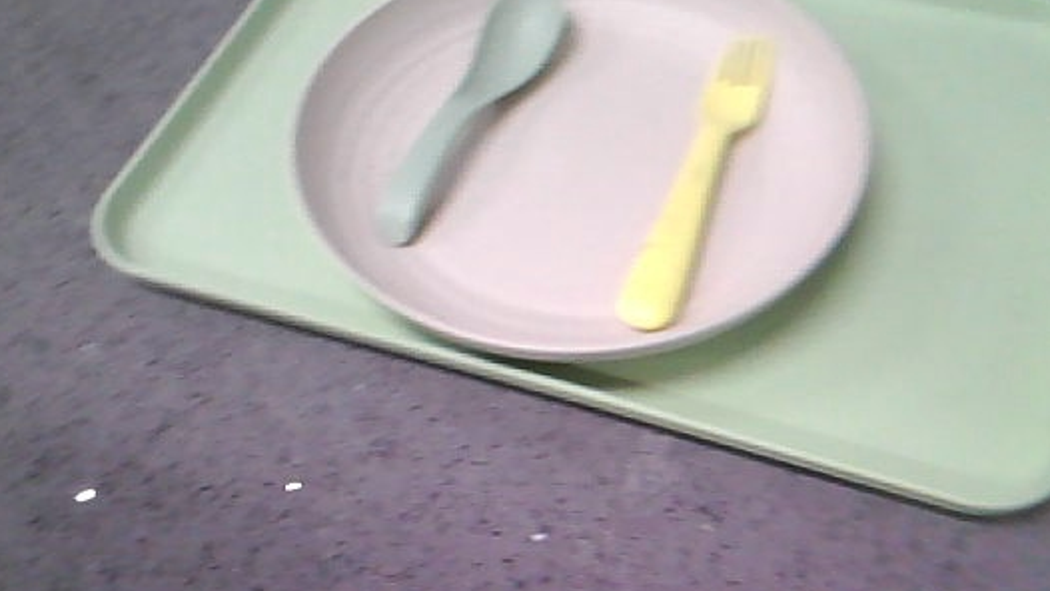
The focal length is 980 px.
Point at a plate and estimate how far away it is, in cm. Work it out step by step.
Pixel: (514, 270)
Edge pixels: (296, 170), (867, 170)
Span in pixels = 867 − 296 = 571 px
Actual span ≈ 21.7 cm
Depth = focal length × actual span ÷ span in pixels = 980 × 21.7 ÷ 571 = 37.2 cm
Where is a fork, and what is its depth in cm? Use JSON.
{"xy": [731, 108], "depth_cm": 41.9}
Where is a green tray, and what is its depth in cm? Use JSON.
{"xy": [923, 370], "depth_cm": 35.3}
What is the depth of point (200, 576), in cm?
33.0
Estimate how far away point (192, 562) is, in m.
0.33
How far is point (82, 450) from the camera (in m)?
0.36
